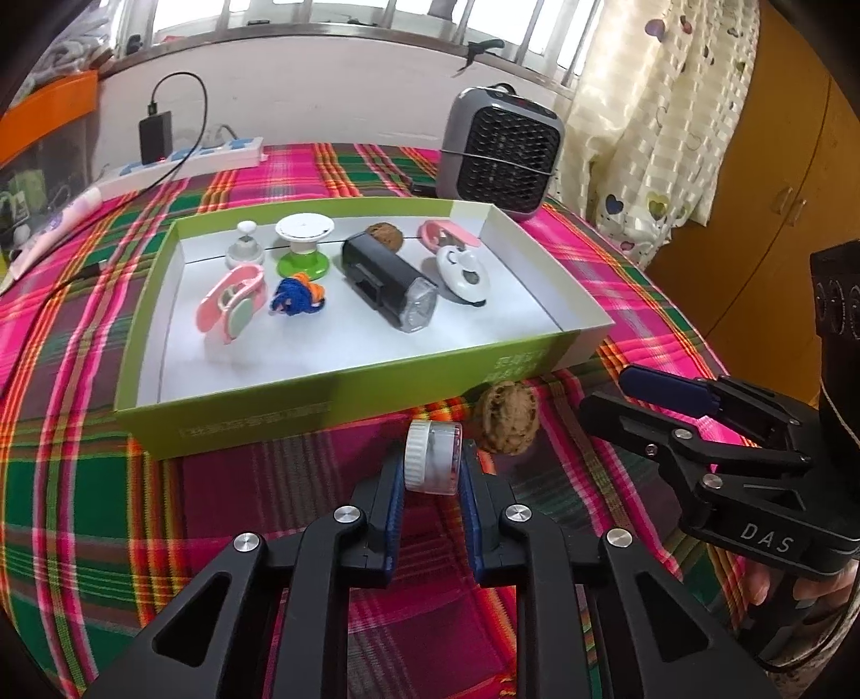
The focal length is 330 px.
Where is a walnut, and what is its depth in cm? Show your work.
Pixel: (506, 411)
Endpoints: (502, 382), (510, 454)
Size in the image = sqrt((510 - 502)^2 + (454 - 382)^2) = 72 px
True size ≈ 3.0 cm
Depth = focal length * true size / size in the image = 330 * 3.0 / 72 = 13.8 cm
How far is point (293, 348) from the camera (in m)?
0.151
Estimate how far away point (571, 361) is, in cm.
18.2
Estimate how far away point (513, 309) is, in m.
0.212
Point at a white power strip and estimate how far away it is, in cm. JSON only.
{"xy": [237, 154], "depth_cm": 28.4}
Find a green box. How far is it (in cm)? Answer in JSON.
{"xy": [219, 418], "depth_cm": 9.5}
